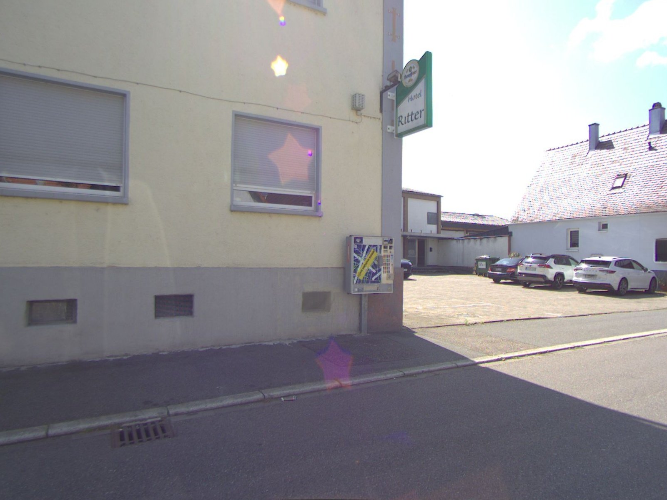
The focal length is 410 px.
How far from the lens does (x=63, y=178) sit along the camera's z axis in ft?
19.0

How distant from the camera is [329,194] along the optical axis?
7713 millimetres

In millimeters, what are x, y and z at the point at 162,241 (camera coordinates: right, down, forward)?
(-2633, -131, 6292)

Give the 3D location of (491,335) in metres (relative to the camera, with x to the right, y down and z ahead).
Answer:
(3.00, 1.56, 7.84)

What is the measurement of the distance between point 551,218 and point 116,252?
25591mm

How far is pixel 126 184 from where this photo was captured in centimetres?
603

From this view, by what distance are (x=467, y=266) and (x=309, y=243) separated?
2590 cm

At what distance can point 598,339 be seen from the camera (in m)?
7.89

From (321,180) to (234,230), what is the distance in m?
1.86

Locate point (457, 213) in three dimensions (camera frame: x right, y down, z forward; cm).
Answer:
(1303, -370, 4319)

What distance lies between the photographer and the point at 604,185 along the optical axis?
24095 millimetres

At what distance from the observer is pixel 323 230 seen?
25.1 ft

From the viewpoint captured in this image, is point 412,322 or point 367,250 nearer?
point 367,250

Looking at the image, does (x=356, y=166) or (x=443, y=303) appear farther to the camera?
(x=443, y=303)

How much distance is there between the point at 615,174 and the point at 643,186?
1.88 meters

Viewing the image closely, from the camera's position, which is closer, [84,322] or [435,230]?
[84,322]

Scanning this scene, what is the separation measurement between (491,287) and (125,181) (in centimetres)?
1599

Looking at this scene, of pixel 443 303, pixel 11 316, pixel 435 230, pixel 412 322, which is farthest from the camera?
pixel 435 230

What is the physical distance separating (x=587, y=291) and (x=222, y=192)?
17127mm

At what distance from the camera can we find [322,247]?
7.64 metres

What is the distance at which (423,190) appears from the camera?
110ft

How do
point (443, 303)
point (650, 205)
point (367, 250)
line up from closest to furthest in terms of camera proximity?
point (367, 250), point (443, 303), point (650, 205)

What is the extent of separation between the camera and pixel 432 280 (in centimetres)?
2076
